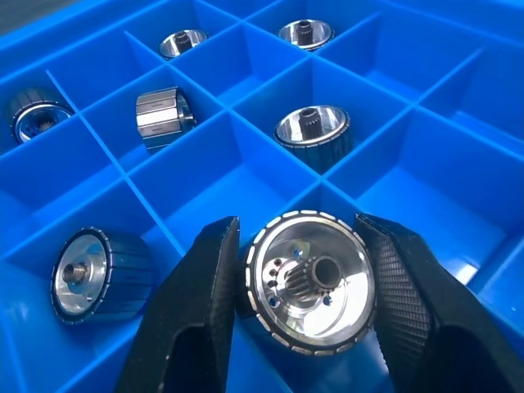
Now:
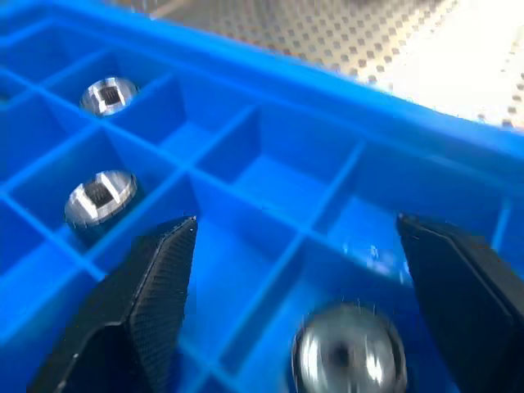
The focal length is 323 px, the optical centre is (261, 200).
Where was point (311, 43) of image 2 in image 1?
out of view
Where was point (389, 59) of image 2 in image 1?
out of view
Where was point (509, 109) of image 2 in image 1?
out of view
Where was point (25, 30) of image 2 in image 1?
out of view
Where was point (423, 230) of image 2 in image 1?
on the gripper
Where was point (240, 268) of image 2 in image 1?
[444, 211]
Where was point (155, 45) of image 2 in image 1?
out of view
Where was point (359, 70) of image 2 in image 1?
out of view
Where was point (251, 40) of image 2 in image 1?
out of view
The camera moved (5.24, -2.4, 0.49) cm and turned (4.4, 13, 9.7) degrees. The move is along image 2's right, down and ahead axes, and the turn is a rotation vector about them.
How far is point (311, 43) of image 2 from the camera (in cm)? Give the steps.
Match in image 1: out of view, so can't triangulate
Depth ≈ 27.9 cm
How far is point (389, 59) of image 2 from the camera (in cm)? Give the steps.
Match in image 1: out of view, so can't triangulate
Depth ≈ 25.9 cm
